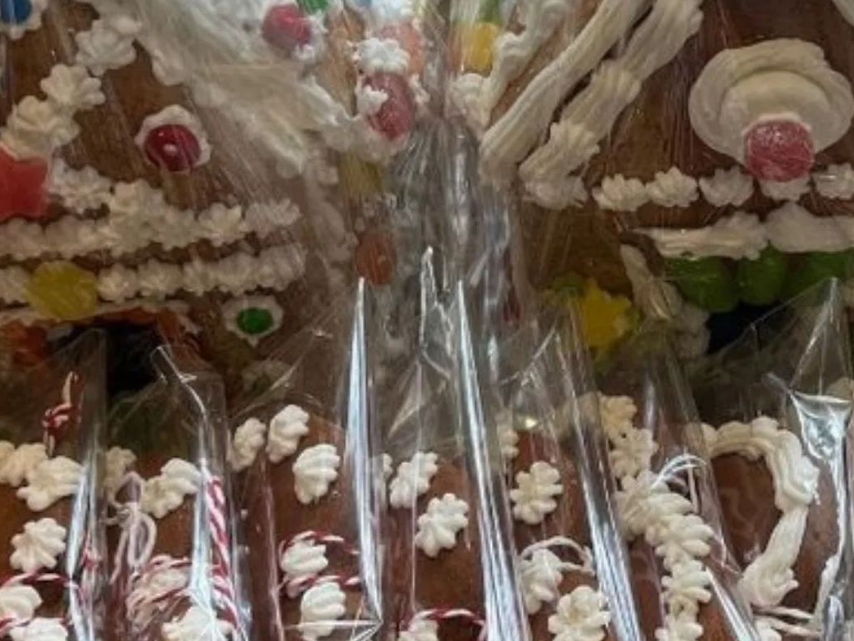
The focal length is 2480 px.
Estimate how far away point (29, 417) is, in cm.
68.1
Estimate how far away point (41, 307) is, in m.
0.664
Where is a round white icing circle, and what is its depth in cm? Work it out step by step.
Location: (769, 95)
Edge pixels: (689, 100), (853, 88)
Span in pixels = √((853 − 689)² + (100 − 88)²) = 164 px
Physical span ≈ 4.2 cm
Depth = focal length × physical span ÷ span in pixels = 2480 × 4.2 ÷ 164 = 63.5 cm
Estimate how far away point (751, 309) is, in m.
0.713
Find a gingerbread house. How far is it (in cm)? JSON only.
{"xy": [747, 76], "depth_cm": 62.6}
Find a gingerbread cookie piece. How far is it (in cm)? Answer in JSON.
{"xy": [306, 602], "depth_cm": 63.2}
